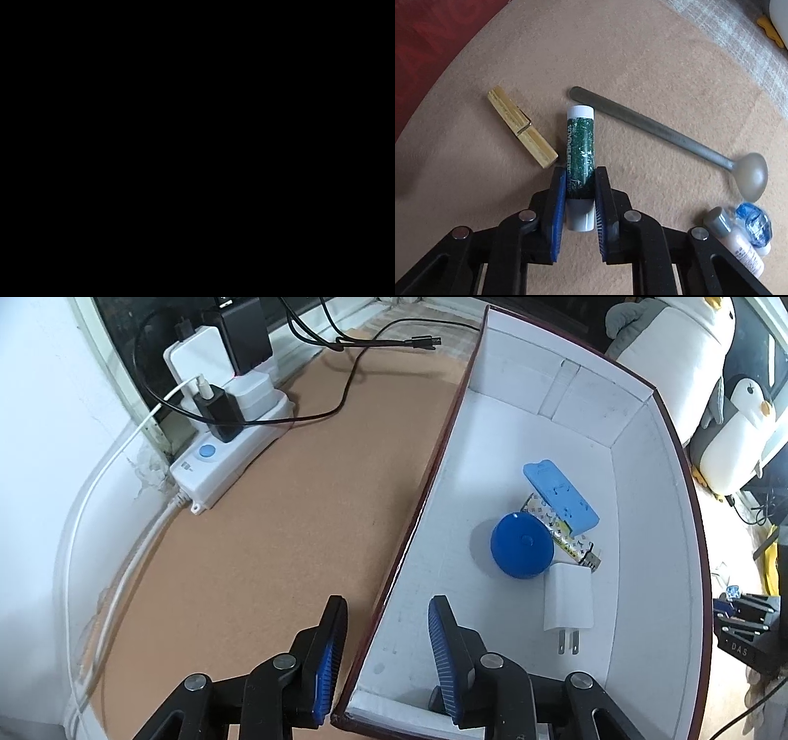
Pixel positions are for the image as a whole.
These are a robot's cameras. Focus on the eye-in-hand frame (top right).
Question: Say the depth of the green lip balm tube seen at (x=580, y=151). Measure in cm. Reply in plain English.
Answer: That's 11.3 cm.

Question: Wider than 3 cm? I mean the green lip balm tube seen at (x=580, y=151). Answer yes or no.
Answer: No.

